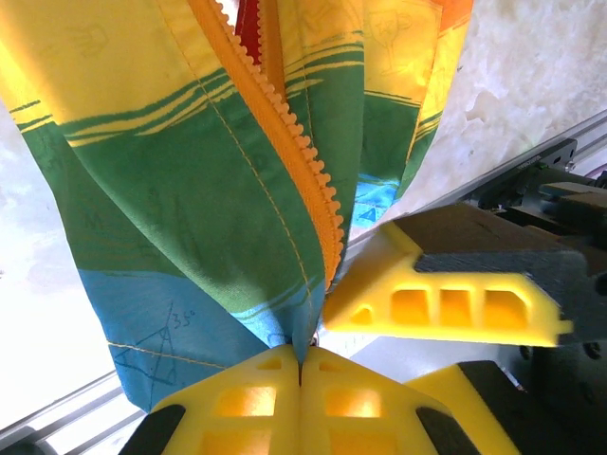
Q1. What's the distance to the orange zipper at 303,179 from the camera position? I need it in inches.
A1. Close to 3.4 in.

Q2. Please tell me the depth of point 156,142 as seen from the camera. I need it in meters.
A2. Maybe 0.078 m.

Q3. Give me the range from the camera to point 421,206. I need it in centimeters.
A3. 34.2 cm, roughly.

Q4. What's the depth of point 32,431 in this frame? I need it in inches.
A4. 8.6 in or so.

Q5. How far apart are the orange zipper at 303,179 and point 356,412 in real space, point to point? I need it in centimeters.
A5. The distance is about 5.1 cm.

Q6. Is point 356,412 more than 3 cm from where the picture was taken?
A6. Yep.

